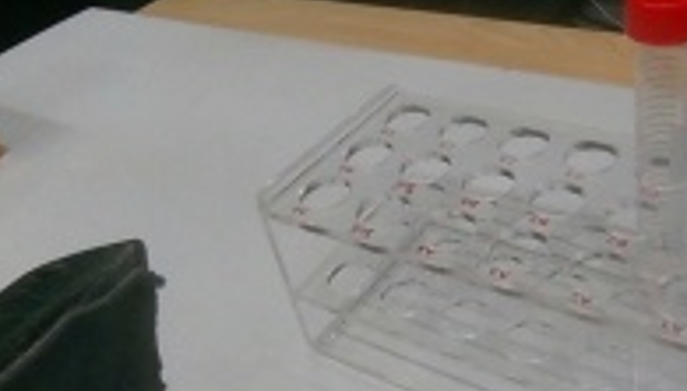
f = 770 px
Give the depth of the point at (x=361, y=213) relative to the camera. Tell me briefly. Maybe 24.3cm.
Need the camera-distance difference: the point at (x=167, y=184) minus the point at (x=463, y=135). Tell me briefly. About 15.3cm further away.
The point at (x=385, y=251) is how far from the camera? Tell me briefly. Its depth is about 22.7cm.
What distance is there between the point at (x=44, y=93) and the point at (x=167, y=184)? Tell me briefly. It comes to 18.8cm.
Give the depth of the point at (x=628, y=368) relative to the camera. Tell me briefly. Depth: 24.0cm.
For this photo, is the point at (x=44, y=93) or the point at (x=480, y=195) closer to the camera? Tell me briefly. That would be the point at (x=480, y=195).
